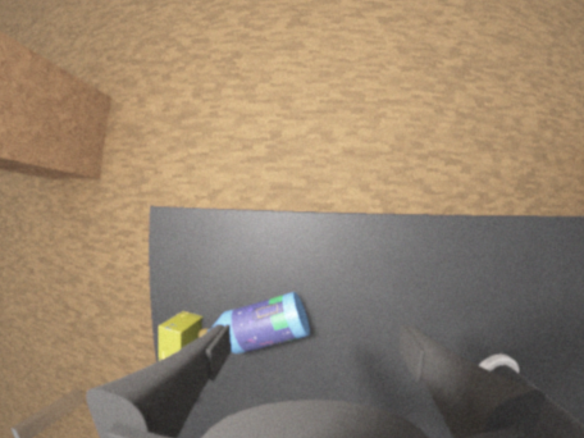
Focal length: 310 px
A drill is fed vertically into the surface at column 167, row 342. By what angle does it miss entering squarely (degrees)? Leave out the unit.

0

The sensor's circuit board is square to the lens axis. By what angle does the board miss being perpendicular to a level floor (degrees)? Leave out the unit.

83

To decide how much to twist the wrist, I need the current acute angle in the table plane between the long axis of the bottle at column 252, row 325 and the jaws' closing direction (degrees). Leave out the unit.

19

